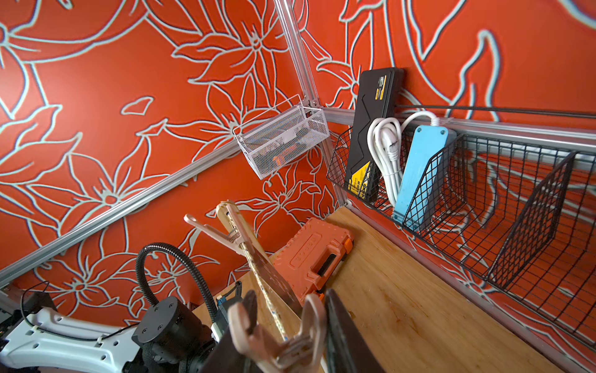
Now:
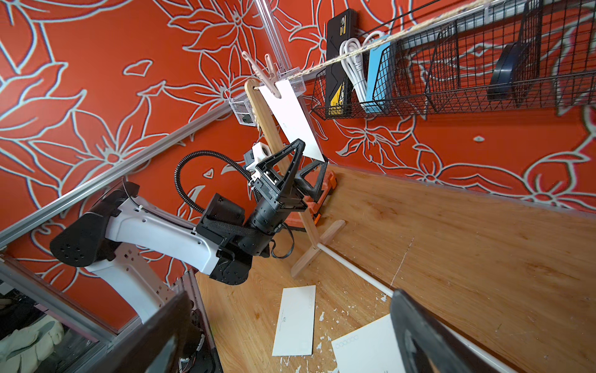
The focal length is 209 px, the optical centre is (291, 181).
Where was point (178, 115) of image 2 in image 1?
[181, 155]
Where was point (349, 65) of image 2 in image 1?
[380, 151]
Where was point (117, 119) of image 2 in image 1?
[115, 161]
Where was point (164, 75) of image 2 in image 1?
[165, 113]
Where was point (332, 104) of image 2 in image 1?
[354, 182]
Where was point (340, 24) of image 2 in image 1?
[377, 85]
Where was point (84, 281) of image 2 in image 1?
[85, 309]
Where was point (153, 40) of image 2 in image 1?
[155, 74]
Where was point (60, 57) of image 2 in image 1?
[54, 99]
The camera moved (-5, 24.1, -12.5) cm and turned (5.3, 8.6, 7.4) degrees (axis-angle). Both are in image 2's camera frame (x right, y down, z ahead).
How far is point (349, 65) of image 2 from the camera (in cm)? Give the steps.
In image 1: (380, 151)
Lens distortion: small, but non-square pixels can throw off triangulation
Depth ≈ 51.8 cm
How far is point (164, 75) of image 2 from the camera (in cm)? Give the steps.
In image 1: (165, 113)
Lens distortion: small, but non-square pixels can throw off triangulation
Depth ≈ 67.0 cm
